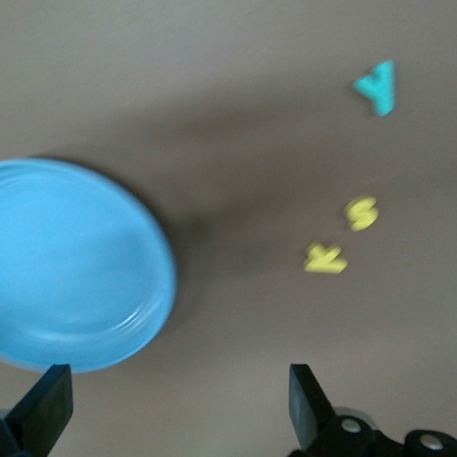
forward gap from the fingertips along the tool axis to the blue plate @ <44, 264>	14.9 cm.
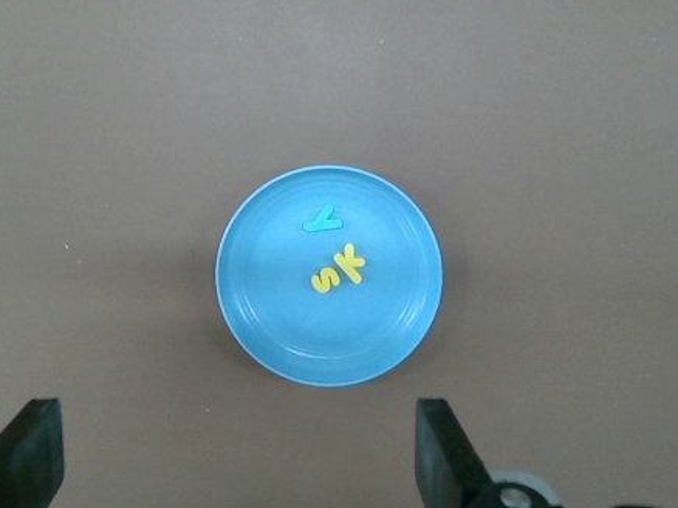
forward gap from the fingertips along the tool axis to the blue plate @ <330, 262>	37.5 cm.
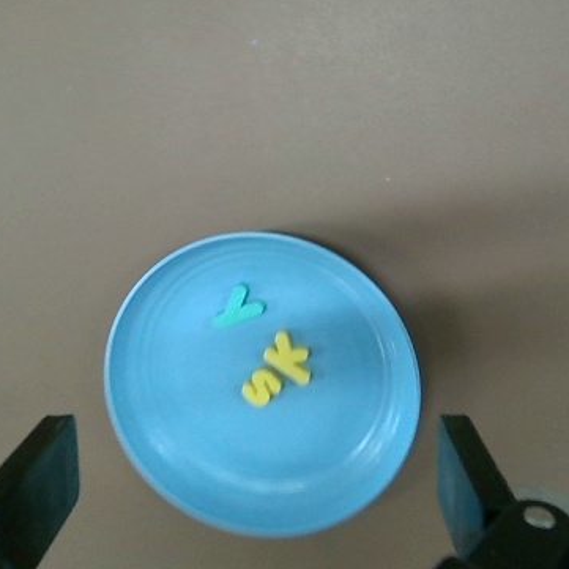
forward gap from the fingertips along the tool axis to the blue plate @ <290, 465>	22.5 cm.
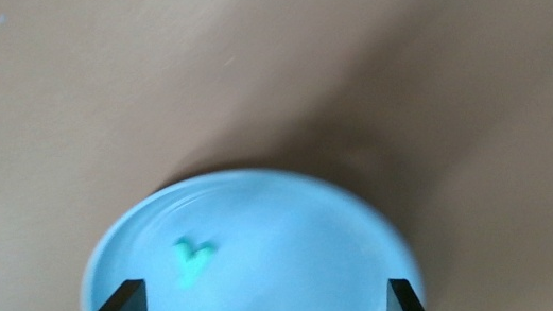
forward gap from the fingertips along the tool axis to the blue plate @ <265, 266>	8.7 cm.
